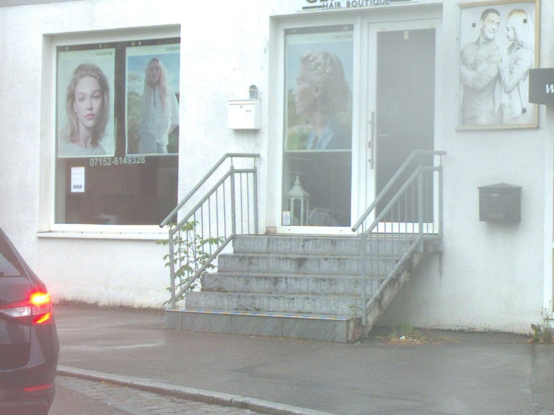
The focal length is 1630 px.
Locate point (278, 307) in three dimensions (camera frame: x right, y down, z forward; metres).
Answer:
(0.02, 0.98, 15.93)

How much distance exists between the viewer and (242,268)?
16905mm

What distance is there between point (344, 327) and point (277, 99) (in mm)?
3506

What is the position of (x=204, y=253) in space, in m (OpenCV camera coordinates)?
(-0.80, 0.51, 18.16)

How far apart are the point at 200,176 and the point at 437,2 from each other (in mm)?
3479

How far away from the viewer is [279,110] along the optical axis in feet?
58.1

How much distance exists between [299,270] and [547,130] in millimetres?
2829

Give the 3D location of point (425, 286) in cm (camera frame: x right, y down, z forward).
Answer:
(150, 80, 1652)

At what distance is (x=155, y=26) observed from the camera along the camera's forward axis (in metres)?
18.7

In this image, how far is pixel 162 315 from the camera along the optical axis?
18.5 m

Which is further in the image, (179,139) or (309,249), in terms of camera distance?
(179,139)

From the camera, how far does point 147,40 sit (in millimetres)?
19006

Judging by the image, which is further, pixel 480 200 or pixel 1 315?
pixel 480 200

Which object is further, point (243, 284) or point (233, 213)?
point (233, 213)

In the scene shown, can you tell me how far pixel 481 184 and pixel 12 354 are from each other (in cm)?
865

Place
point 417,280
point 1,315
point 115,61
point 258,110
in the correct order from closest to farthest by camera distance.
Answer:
point 1,315 → point 417,280 → point 258,110 → point 115,61

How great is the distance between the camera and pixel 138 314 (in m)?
18.6

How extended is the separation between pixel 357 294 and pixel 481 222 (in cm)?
155

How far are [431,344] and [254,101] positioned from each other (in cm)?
387

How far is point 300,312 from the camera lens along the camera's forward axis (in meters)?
15.8

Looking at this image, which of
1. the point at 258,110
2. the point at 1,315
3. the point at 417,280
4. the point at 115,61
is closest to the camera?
the point at 1,315

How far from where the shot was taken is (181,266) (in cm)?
1682

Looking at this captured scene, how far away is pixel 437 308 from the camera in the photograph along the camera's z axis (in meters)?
16.5
